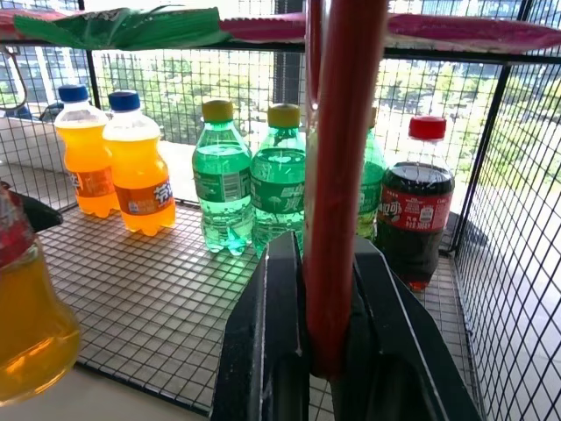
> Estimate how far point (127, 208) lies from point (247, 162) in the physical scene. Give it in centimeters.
My estimate is 15.5 cm.
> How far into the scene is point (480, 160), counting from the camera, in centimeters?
The camera is 34.1 cm from point (480, 160).
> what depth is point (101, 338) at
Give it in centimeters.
I'd estimate 27.0 cm.
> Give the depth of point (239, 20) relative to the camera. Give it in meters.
Looks like 0.156 m.
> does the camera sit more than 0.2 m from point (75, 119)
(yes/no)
yes
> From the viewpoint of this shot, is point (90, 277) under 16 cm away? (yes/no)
no
